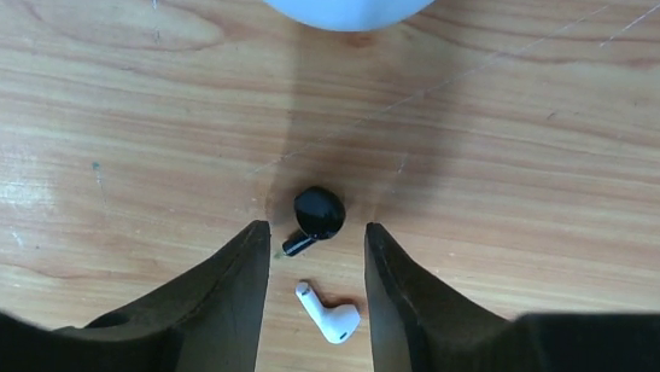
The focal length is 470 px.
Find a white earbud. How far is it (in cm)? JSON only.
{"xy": [338, 321], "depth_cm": 18.6}
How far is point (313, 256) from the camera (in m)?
0.170
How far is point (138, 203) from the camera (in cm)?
15.1
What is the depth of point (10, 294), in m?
0.188
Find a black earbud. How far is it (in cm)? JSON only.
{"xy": [320, 211], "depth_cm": 14.6}
